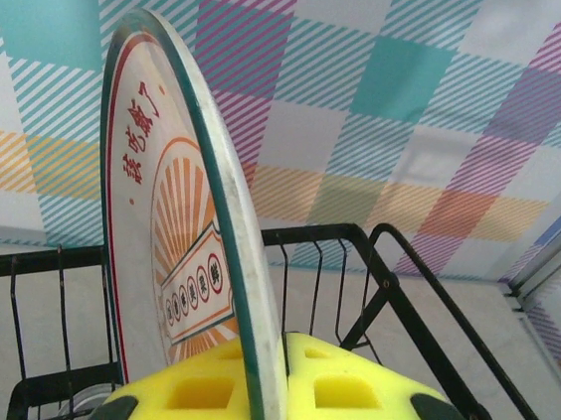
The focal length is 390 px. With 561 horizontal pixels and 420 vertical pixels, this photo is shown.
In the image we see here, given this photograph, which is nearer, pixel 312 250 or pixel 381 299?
pixel 381 299

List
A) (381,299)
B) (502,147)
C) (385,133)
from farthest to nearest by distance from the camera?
(502,147) → (385,133) → (381,299)

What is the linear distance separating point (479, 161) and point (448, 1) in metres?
0.220

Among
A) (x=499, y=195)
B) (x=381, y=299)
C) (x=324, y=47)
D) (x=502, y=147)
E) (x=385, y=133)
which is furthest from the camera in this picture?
(x=499, y=195)

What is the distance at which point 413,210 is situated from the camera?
56.3cm

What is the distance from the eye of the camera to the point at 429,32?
15.36 inches

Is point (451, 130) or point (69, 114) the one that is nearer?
point (69, 114)

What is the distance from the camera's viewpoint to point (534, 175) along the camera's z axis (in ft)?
1.778

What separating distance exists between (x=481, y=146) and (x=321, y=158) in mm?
203

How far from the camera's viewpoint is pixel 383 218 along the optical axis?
568 mm

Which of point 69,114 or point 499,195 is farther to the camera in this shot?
point 499,195

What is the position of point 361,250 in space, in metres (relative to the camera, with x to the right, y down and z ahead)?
(0.063, 0.032, 0.306)

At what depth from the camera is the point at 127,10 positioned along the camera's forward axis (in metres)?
0.345

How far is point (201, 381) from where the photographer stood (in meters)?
0.070

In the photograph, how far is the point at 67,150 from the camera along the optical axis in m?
0.436

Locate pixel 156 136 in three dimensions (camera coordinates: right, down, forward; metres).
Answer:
(-0.050, -0.030, 0.157)

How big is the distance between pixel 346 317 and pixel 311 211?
0.156 metres

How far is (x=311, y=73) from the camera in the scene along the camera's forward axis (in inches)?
16.01

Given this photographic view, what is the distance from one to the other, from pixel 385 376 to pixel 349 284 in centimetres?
54.6

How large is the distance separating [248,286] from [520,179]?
23.25 inches

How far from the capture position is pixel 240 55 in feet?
1.260

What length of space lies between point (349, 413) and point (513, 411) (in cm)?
58.0

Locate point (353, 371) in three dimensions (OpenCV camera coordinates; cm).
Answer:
(1.3, 2.9, 7.2)
